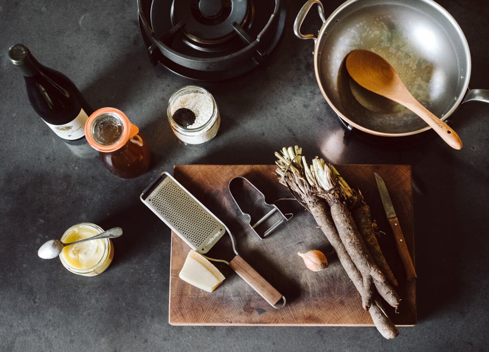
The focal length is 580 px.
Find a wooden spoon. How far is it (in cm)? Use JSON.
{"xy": [393, 89], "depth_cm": 91.1}
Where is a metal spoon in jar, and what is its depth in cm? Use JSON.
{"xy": [58, 245], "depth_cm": 91.5}
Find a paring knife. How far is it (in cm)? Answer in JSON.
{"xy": [396, 228], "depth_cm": 93.1}
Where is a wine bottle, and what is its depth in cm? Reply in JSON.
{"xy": [52, 96], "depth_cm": 88.9}
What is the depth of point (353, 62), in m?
0.94
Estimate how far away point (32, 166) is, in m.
0.99
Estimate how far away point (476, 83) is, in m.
0.99
